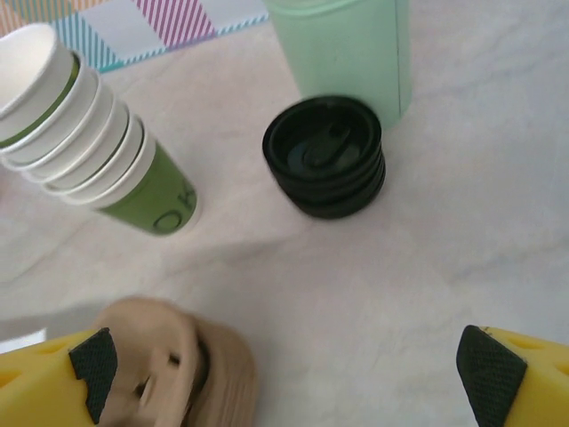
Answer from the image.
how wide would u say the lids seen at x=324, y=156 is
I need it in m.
The real-world width of the lids seen at x=324, y=156 is close to 0.084 meters.
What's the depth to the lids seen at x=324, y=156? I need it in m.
The z-distance from the camera to the lids seen at x=324, y=156 is 0.274 meters.
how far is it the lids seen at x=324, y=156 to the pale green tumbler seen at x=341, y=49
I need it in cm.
The segment joining the lids seen at x=324, y=156 and the pale green tumbler seen at x=341, y=49 has a length of 7.8 centimeters.
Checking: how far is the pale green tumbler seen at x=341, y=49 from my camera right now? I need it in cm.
The pale green tumbler seen at x=341, y=49 sits 25.1 centimeters from the camera.
